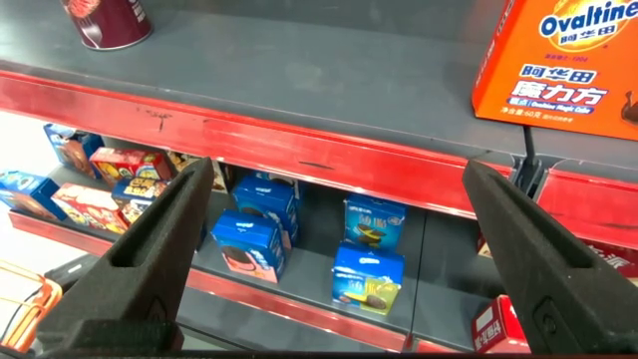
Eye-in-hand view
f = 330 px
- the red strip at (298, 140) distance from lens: 23.7 cm
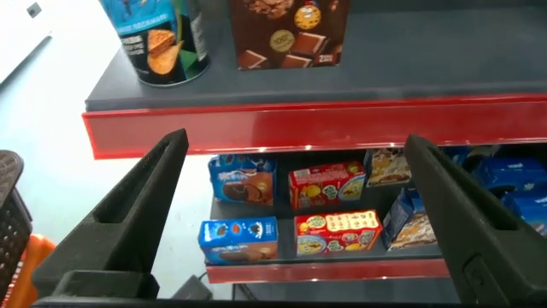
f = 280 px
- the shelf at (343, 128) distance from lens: 23.0 cm
